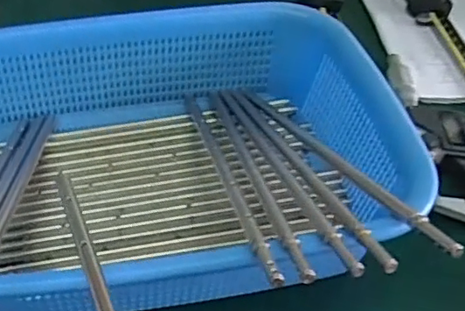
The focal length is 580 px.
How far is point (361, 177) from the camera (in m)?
0.327
